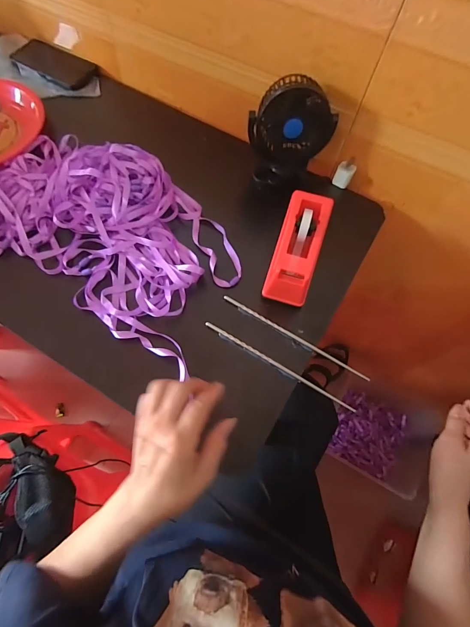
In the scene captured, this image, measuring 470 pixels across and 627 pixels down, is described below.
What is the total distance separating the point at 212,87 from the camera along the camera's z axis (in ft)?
1.925

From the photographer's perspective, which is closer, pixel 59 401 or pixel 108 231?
pixel 108 231

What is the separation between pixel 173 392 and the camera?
0.313 metres

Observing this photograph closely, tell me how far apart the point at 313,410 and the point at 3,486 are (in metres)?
0.621

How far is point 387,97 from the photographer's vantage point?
47.4 cm

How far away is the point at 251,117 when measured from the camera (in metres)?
0.495

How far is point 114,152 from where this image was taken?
0.494 m

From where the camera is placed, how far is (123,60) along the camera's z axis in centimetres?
63.7

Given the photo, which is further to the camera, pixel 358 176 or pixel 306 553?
pixel 358 176

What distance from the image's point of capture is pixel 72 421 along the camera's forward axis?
109.7 centimetres

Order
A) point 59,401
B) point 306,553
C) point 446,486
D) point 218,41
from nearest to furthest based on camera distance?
point 446,486 → point 306,553 → point 218,41 → point 59,401

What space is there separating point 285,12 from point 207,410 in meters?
0.515

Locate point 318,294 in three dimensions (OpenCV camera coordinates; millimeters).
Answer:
(118, -26, 469)

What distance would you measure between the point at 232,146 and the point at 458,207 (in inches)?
17.59

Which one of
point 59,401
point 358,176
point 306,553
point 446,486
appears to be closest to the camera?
point 446,486

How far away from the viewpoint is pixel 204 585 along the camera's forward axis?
0.880 ft

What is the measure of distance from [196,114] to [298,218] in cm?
35.1

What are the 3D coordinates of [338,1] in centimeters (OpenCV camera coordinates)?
(12.4, -37.5, 42.2)

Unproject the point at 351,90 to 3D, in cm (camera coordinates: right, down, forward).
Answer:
(16.5, -31.8, 49.3)

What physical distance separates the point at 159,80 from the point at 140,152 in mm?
227

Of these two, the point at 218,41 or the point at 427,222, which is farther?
the point at 427,222

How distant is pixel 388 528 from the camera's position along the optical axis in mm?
934

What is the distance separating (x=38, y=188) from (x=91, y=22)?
355 mm
